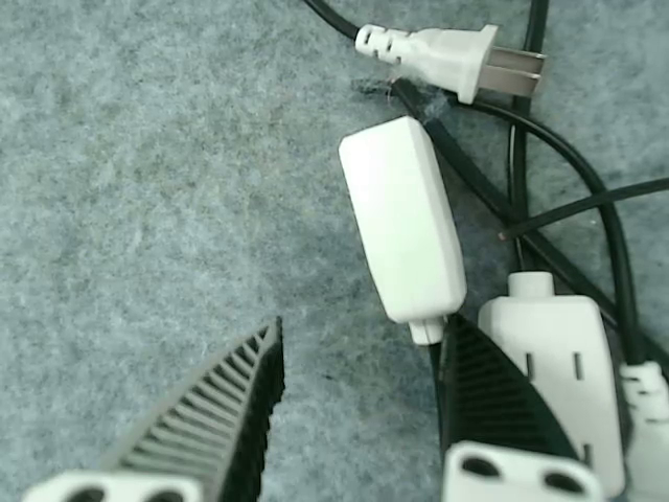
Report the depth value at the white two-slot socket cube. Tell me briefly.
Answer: Close to 4.7 inches.
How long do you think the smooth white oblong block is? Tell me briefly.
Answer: Maybe 2.3 inches.
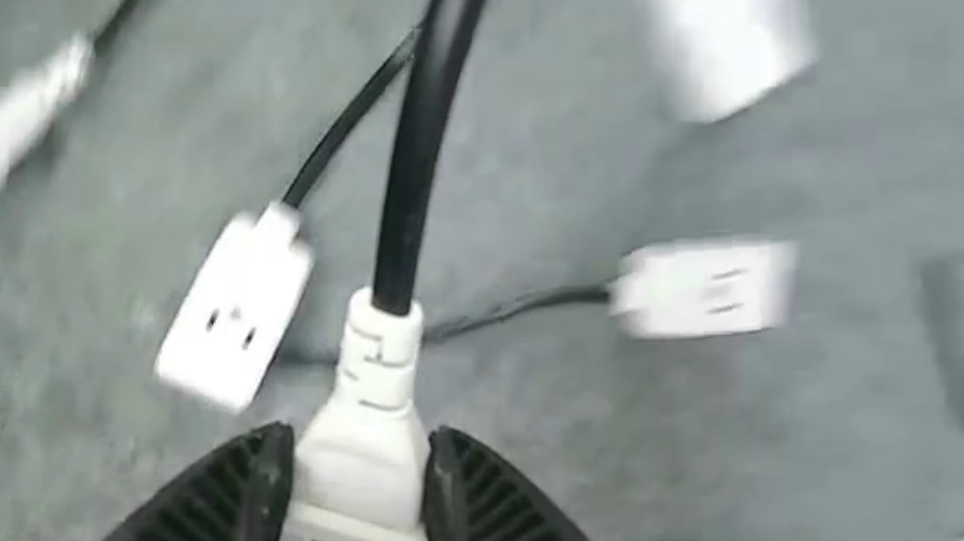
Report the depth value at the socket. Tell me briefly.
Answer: Close to 9.3 inches.
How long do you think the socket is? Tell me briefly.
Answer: Maybe 2.6 inches.
